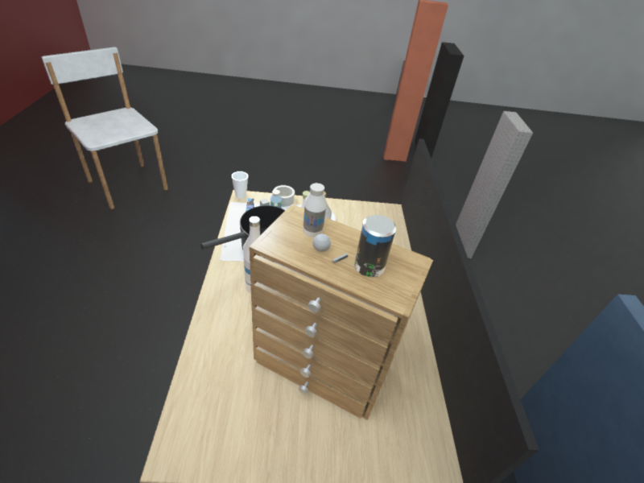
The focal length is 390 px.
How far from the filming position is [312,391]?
1.09 m

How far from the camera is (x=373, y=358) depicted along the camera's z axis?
0.87m

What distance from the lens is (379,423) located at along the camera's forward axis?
3.484 feet

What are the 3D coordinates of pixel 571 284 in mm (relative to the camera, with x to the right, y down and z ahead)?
(1593, 275, 2501)

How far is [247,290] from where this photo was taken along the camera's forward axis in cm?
135.0

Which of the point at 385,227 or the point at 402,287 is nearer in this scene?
the point at 385,227

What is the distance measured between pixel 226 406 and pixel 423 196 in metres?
0.98

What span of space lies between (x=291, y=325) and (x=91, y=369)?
134.0 cm

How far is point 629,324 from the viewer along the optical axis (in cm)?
112.2

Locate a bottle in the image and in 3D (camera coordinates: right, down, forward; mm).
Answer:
(315,211), at (-15, -66, 853)

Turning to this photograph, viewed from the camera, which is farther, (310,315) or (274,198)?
(274,198)

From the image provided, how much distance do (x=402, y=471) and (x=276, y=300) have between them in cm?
53.6

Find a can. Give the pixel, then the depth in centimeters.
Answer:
(374, 245), 76.2 centimeters

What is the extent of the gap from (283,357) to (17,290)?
1.81 metres

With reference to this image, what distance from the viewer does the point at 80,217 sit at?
2526 millimetres

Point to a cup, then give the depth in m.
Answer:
(240,183), 1.678 m

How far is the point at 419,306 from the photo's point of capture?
1379 mm

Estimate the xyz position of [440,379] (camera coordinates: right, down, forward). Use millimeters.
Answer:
(354, 412, 1171)

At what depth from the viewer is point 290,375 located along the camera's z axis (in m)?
1.09

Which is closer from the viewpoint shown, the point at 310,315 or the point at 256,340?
the point at 310,315

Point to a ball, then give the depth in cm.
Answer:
(321, 242), 84.3 cm
